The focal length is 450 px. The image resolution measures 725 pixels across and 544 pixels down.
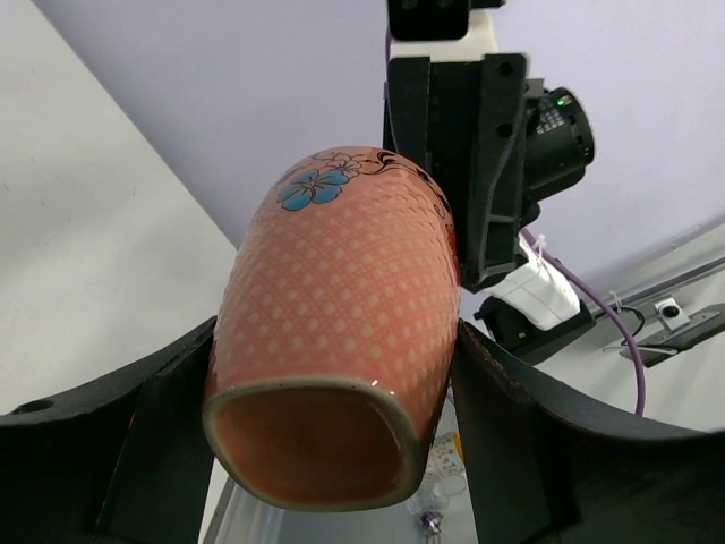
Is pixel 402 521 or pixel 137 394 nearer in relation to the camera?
pixel 137 394

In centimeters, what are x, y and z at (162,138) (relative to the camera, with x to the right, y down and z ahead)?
(-34.6, -23.8, 76.9)

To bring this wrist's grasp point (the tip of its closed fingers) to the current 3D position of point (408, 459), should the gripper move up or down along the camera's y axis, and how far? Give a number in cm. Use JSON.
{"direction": "down", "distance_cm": 2.5}

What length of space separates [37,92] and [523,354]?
0.694 metres

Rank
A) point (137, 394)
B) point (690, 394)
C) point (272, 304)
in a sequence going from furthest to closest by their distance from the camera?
point (690, 394) → point (272, 304) → point (137, 394)

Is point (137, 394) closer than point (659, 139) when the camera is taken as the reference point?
Yes

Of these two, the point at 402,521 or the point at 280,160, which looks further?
the point at 402,521

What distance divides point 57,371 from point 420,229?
1.422 ft

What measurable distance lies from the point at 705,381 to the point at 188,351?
113.6 cm

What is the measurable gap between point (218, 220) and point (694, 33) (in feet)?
2.698

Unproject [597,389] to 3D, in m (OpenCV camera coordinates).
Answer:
(0.507, 0.245, 0.942)

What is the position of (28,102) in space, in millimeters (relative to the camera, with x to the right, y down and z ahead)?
(-411, -213, 542)

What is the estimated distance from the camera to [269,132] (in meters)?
0.754

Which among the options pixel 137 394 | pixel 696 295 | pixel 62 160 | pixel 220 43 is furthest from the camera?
pixel 696 295

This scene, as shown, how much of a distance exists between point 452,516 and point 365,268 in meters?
1.099

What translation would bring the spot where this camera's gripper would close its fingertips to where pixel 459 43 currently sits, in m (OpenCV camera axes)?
(0.057, -0.139, 0.081)

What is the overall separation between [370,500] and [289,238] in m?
0.070

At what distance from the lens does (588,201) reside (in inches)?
30.30

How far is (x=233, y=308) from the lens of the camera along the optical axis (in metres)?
0.110

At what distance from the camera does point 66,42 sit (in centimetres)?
66.3

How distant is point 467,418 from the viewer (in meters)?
0.123

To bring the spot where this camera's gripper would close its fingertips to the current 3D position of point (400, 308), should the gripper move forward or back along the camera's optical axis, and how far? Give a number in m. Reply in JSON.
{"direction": "back", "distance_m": 0.042}

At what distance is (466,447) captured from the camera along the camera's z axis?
12.4 cm

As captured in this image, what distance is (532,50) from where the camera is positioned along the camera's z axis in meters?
0.668

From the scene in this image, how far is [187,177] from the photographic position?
79.9 centimetres

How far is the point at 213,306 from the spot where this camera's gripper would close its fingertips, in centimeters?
56.5

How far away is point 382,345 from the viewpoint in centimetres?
9.8
